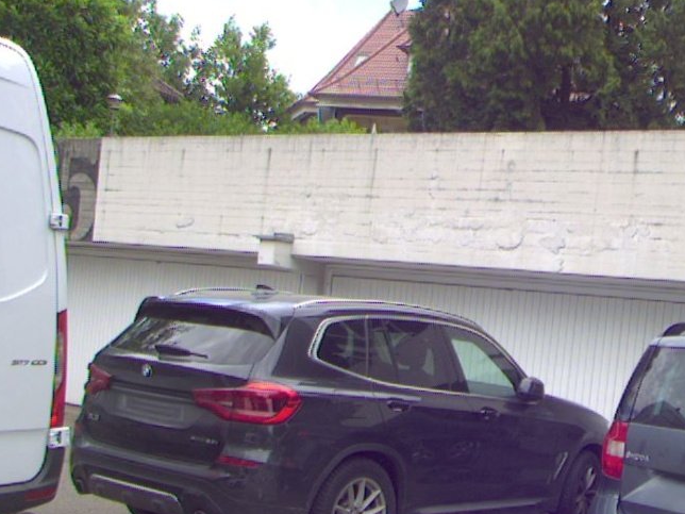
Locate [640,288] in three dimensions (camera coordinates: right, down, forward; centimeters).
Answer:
(288, 27, 991)

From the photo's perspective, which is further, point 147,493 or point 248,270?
point 248,270

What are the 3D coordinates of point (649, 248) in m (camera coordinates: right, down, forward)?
(2.76, -0.10, 9.26)

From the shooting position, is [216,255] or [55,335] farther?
[216,255]

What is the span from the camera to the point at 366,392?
21.1ft

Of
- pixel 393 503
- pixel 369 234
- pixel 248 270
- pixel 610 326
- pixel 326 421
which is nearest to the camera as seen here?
pixel 326 421

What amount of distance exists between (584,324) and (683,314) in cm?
106

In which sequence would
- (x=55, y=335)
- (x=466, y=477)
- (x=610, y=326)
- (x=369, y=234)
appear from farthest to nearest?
(x=369, y=234) > (x=610, y=326) > (x=466, y=477) > (x=55, y=335)

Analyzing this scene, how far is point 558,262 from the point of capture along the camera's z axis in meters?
9.84

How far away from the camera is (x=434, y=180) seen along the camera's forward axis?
35.8 ft

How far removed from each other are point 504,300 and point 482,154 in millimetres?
1468

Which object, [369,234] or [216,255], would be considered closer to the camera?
[369,234]

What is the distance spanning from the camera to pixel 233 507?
578cm

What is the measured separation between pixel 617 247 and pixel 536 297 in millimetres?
1376

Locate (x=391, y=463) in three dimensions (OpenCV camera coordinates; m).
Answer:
(0.31, 1.24, 6.53)

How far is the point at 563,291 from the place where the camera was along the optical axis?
10440 millimetres

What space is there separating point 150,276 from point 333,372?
28.5 ft

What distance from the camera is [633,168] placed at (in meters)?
9.45

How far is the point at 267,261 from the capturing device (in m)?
12.0

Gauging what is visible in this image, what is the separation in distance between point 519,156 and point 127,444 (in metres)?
5.33

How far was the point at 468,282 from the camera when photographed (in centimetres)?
1123

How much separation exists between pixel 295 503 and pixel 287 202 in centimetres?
663

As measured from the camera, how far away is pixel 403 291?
11811 mm
